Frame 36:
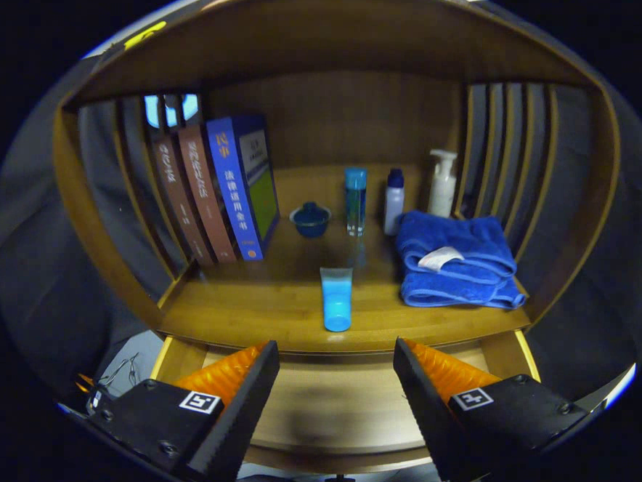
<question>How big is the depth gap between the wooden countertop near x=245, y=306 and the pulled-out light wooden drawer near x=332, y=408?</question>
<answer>0.078 metres.</answer>
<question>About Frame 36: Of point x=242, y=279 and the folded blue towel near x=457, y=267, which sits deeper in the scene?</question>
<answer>Point x=242, y=279.</answer>
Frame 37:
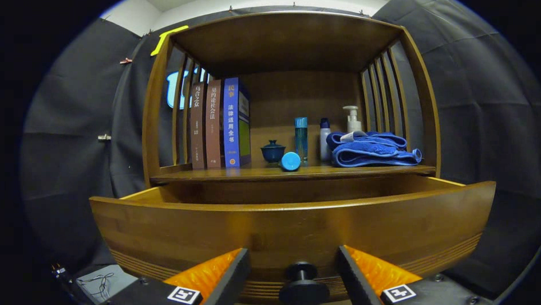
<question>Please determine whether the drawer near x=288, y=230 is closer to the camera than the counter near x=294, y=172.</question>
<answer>Yes.</answer>
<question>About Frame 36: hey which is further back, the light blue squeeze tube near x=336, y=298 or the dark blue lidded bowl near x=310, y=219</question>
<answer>The dark blue lidded bowl.</answer>
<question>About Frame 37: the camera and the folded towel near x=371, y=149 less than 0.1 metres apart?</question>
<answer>No.</answer>
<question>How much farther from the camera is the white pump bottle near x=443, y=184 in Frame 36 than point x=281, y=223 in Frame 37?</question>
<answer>0.216 metres.</answer>
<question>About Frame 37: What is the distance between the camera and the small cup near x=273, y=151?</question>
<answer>0.544 metres.</answer>
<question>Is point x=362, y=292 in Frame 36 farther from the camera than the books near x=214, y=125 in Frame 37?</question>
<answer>No.</answer>
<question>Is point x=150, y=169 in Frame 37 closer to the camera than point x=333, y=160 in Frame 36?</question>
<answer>Yes.</answer>
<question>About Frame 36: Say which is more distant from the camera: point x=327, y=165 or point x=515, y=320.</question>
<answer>Point x=327, y=165.</answer>
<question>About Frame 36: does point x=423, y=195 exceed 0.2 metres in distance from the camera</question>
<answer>Yes.</answer>
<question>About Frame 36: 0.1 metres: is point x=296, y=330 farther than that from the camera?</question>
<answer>Yes.</answer>
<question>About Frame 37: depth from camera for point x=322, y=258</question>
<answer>0.133 metres.</answer>
